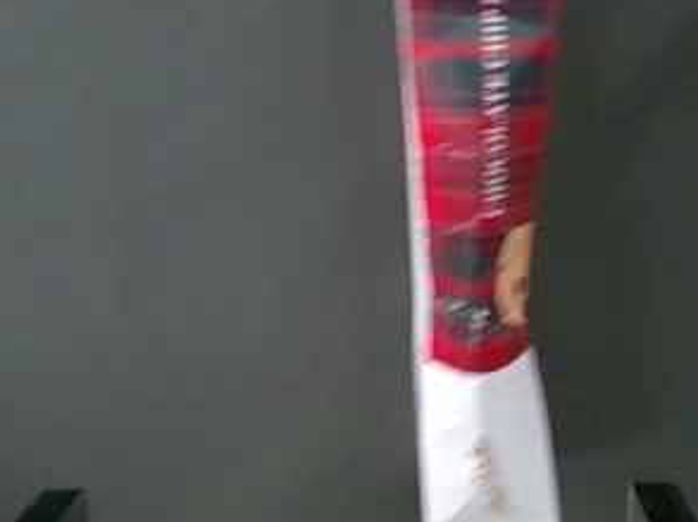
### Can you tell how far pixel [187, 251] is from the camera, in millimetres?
324 millimetres or so.

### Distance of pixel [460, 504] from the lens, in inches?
Maybe 10.6 inches.

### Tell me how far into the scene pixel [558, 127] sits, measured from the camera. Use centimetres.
Approximately 31.0 centimetres.

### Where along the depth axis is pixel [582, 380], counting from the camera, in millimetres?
345 millimetres from the camera.

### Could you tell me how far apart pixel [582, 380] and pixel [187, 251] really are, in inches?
I'd say 6.0 inches.

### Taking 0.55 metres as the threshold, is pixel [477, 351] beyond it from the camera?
no

